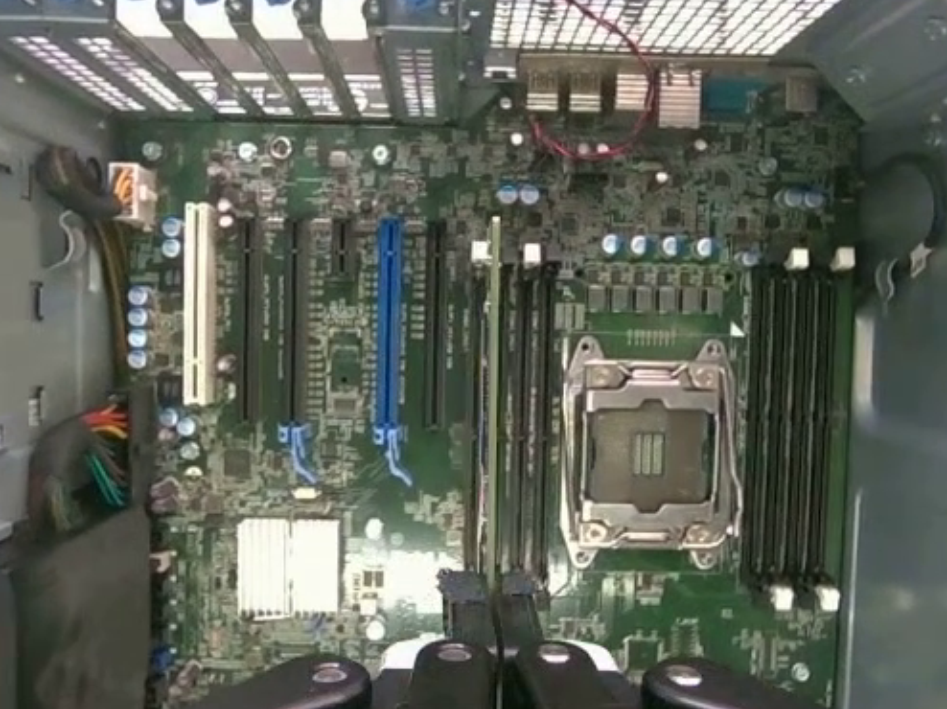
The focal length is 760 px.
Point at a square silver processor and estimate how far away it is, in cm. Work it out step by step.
Pixel: (652, 483)
Edges: (651, 361), (651, 548)
Span in pixels = 548 - 361 = 187 px
Actual span ≈ 8.3 cm
Distance = focal length * actual span / span in pixels = 760 * 8.3 / 187 = 33.7 cm
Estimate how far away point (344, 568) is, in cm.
33.8
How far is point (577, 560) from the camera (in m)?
0.338
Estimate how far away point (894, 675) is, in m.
0.303
